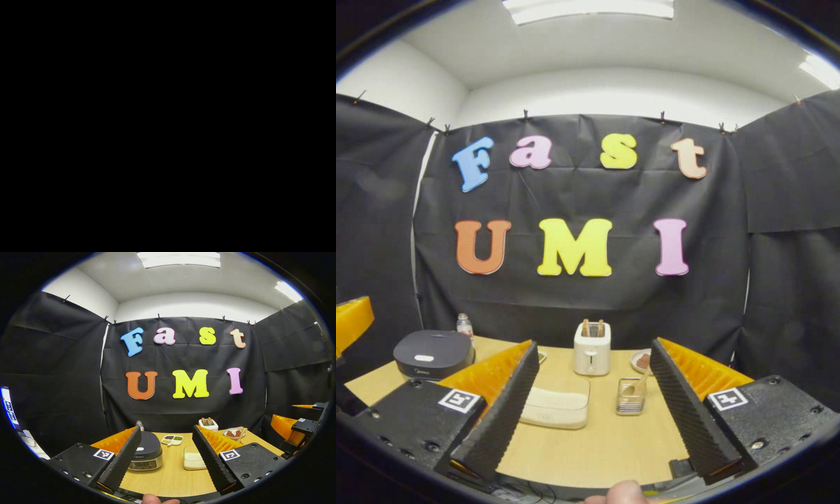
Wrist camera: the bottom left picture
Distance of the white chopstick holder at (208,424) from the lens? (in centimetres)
That's 66.7 cm.
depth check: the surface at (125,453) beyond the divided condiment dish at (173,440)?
no
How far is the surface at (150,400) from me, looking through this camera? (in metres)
That's 1.019 m.
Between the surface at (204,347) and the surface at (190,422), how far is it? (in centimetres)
They're about 83.6 cm apart.
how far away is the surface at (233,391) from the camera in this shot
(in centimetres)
About 89.7 cm.
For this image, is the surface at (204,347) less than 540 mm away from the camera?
no
